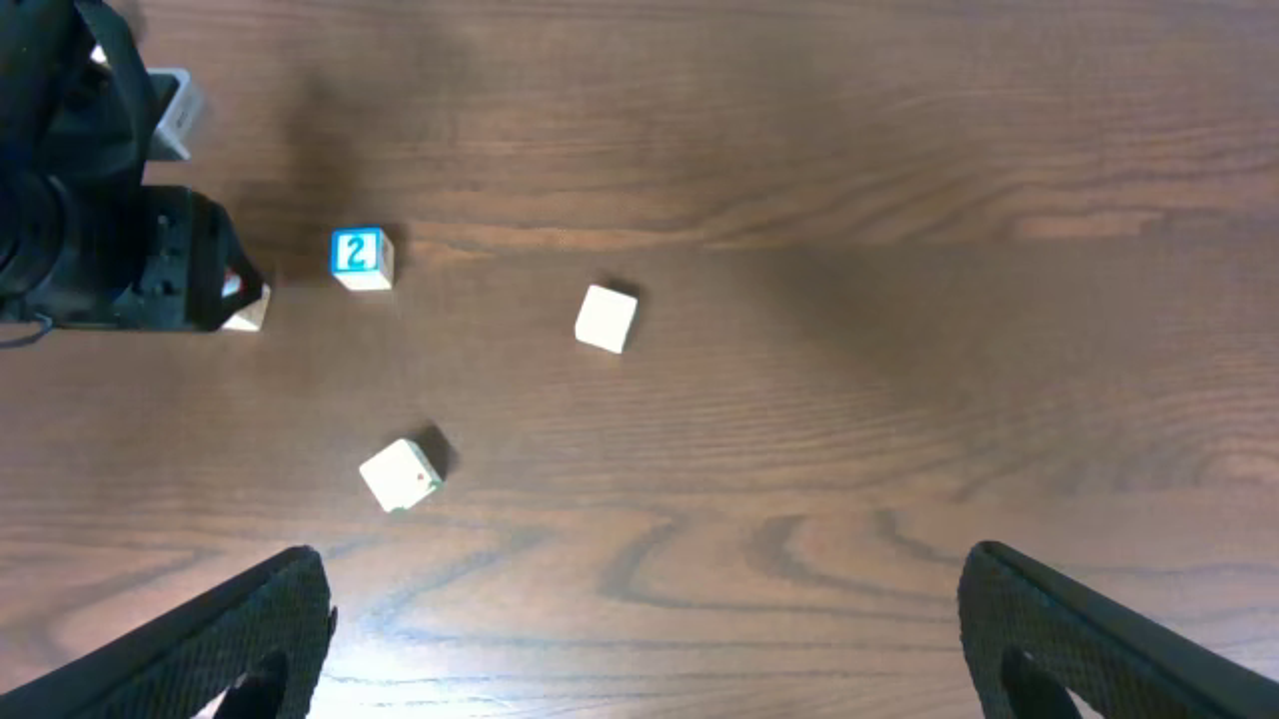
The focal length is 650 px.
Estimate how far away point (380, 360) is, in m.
0.41
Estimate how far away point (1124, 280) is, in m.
0.46
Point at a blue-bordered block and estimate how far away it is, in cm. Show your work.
Position in the image: (362, 256)
Opposite edges: (361, 228), (361, 290)
Span in the image = 290 - 228 = 62 px
Actual span: about 4.0 cm
Depth = focal length * actual span / span in the image = 650 * 4.0 / 62 = 41.9 cm
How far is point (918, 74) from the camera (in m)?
0.49
